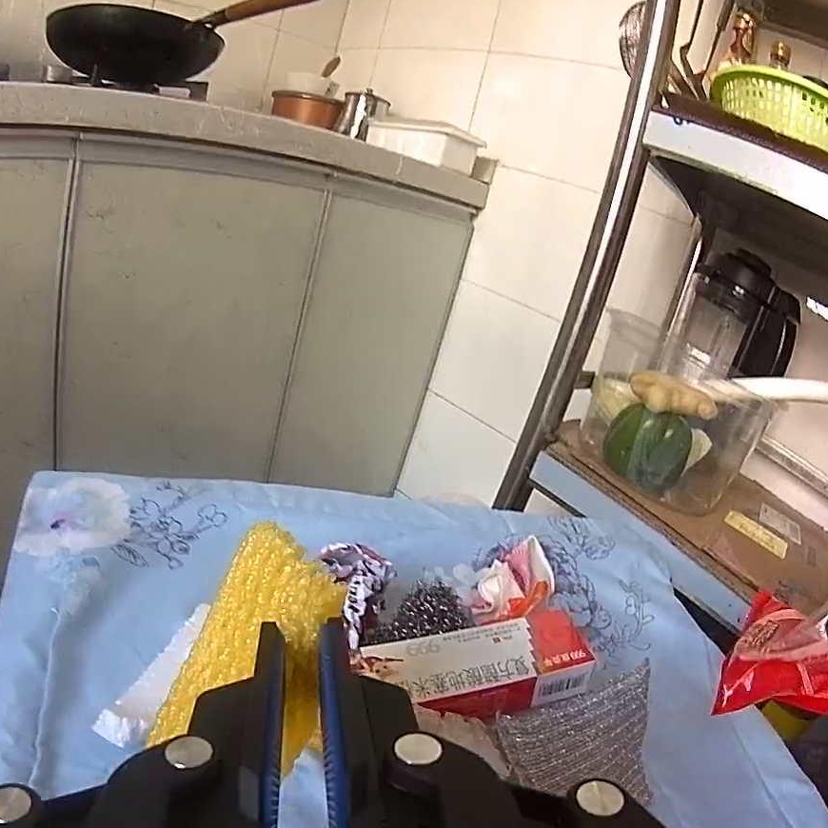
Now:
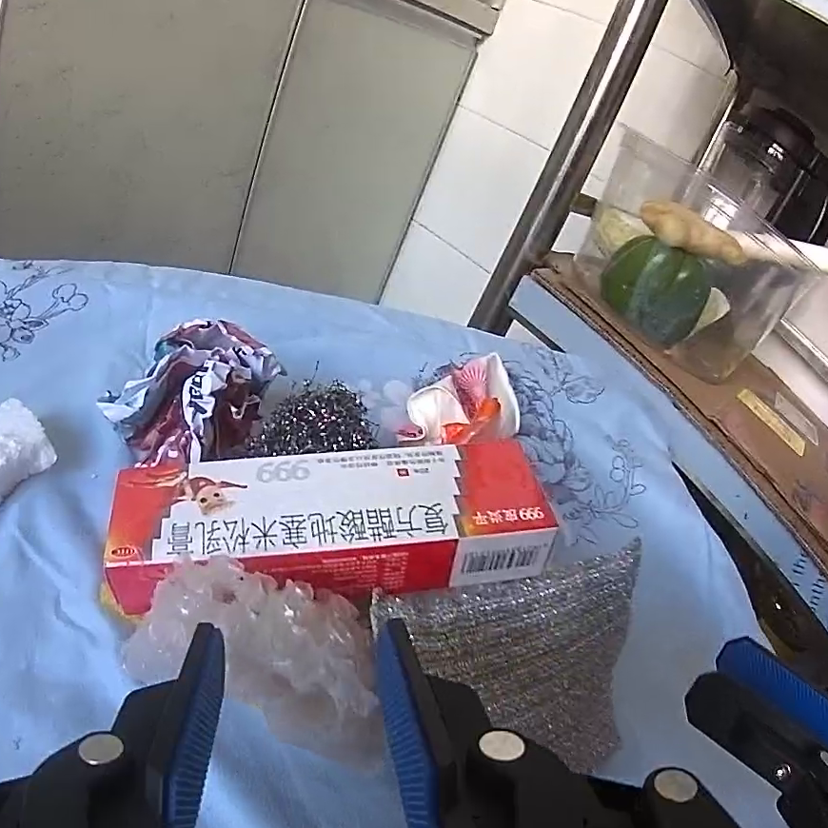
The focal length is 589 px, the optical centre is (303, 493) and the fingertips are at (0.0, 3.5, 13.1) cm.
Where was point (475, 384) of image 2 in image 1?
[521, 562]
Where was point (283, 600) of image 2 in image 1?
[447, 723]
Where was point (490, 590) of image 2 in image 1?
[557, 704]
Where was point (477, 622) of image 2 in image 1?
[553, 724]
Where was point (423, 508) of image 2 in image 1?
[513, 661]
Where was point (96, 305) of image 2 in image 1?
[234, 522]
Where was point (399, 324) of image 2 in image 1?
[456, 518]
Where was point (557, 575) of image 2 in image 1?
[596, 690]
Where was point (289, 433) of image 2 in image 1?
[414, 620]
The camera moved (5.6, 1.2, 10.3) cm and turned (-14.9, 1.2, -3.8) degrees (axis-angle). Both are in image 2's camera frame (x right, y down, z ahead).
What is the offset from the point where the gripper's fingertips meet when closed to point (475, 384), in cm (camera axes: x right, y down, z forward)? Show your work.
Match in image 1: (521, 562)
Lens distortion: too large to triangulate
Estimated depth ≈ 29.3 cm
Right of the camera ≈ 9.0 cm
Down from the camera ≈ -5.7 cm
From the fingertips = (right, down, depth) - fingertips = (9.0, -5.7, 29.3) - (0.0, 3.5, 13.1) = (9.0, -9.2, 16.2) cm
Would the fingertips close on that exact spot? no
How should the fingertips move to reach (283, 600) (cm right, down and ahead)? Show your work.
Match in image 1: (447, 723)
Lens distortion: too large to triangulate
Estimated depth ≈ 14.5 cm
Right of the camera = (x - centre x) * depth / focal length = (283 - 303) * 14.5 / 589 = -0.5 cm
Down from the camera = (y - centre y) * depth / focal length = (600 - 493) * 14.5 / 589 = 2.6 cm
From the fingertips = (right, down, depth) - fingertips = (-0.5, 2.6, 14.5) - (0.0, 3.5, 13.1) = (-0.5, -0.9, 1.4) cm
Would the fingertips close on that exact spot? no
